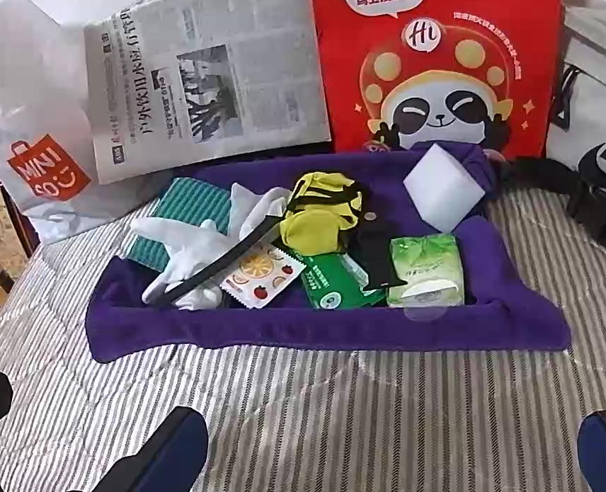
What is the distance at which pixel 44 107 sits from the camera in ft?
1.284

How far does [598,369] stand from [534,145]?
250 millimetres

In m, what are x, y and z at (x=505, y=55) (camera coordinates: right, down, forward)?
(0.178, -0.183, 0.347)

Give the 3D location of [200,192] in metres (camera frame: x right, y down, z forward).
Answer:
(-0.108, -0.056, 0.446)

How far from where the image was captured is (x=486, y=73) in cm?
36.3

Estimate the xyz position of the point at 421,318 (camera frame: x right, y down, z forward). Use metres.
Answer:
(0.077, 0.047, 0.275)

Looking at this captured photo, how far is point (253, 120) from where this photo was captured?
459mm

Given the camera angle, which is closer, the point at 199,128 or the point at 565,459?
the point at 565,459

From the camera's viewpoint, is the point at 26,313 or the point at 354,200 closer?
the point at 354,200

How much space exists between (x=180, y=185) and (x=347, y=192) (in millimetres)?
176

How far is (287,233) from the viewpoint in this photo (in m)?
0.375

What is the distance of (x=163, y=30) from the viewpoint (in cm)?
41.3

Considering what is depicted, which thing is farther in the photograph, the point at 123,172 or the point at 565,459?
the point at 123,172

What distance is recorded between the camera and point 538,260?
0.334 meters

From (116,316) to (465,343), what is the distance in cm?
28.6

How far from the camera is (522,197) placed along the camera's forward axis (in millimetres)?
397

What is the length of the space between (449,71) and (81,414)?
1.488 feet

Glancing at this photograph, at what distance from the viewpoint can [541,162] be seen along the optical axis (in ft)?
1.307

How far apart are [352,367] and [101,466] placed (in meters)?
0.217

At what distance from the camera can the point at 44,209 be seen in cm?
51.1

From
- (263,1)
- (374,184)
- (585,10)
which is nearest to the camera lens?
(585,10)

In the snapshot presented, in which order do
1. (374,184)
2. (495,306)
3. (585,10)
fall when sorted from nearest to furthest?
(495,306)
(585,10)
(374,184)

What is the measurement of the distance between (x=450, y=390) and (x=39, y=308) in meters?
0.461
